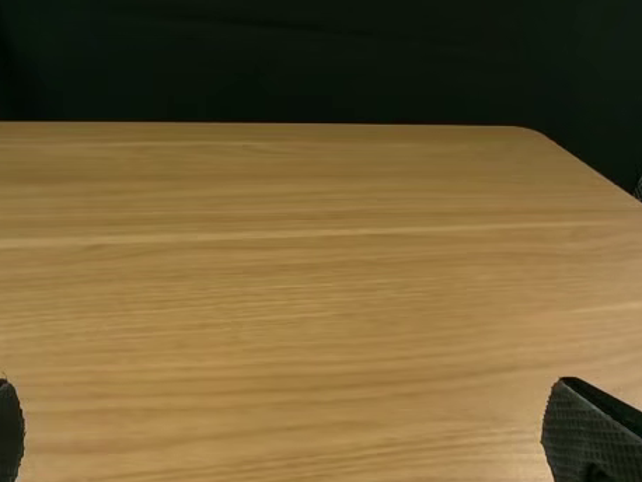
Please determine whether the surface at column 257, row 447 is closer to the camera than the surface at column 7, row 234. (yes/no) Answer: yes
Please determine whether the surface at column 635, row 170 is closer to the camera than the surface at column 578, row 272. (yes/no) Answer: no
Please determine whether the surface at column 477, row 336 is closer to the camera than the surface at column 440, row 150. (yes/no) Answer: yes
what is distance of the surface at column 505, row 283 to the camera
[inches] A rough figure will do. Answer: approx. 16 in
